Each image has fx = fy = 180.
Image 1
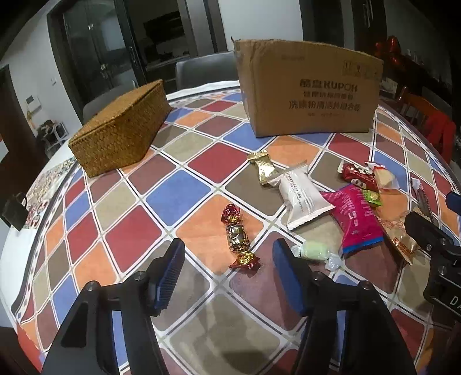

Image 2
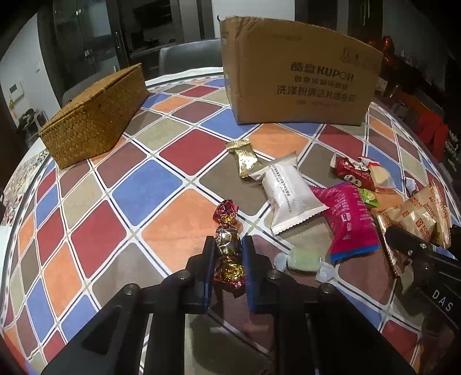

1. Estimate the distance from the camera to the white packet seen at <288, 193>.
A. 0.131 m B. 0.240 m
A
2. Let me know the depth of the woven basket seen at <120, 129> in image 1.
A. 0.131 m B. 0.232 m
B
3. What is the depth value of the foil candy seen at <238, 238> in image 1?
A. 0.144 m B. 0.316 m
A
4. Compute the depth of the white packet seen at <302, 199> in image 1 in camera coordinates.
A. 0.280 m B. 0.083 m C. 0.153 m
C
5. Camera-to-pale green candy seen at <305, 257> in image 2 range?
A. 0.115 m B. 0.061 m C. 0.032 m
A
